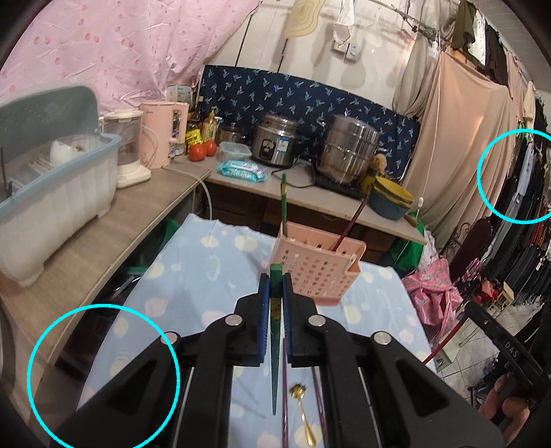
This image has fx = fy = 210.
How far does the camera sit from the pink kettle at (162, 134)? Approximately 62.6 cm.
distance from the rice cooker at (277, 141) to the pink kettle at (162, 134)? Approximately 55.5 cm.
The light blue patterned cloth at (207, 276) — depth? Approximately 41.3 cm.
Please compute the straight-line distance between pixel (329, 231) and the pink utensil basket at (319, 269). Approximately 64.0 cm.
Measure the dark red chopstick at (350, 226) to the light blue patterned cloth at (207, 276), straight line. Approximately 31.2 cm.
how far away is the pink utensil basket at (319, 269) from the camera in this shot Approximately 38.7 cm.
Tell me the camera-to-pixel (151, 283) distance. Approximately 35.0 cm.
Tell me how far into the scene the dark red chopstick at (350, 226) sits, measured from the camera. Approximately 41.7 cm.
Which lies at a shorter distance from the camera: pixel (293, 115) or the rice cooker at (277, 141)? The rice cooker at (277, 141).
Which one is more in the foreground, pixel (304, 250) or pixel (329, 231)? Pixel (304, 250).
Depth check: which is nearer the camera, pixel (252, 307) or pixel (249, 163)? Pixel (252, 307).
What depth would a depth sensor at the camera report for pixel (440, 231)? Approximately 119.8 cm.
